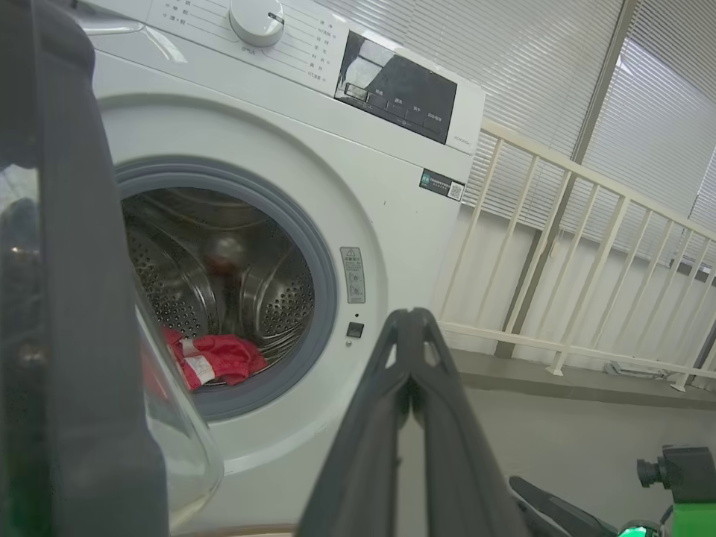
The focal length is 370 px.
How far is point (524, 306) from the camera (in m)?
1.642
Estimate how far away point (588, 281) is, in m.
1.655
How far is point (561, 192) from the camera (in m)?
1.490
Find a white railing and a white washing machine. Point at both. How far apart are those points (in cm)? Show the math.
White railing: at (659, 340), depth ≈ 192.7 cm
White washing machine: at (291, 144), depth ≈ 39.5 cm
Gap across the image ≈ 153.4 cm
Depth gap = 192.7 - 39.5 = 153.2 cm
Straight-line distance = √(gap across the image² + depth gap²) = √(153.4² + 153.2²) = 216.8 cm
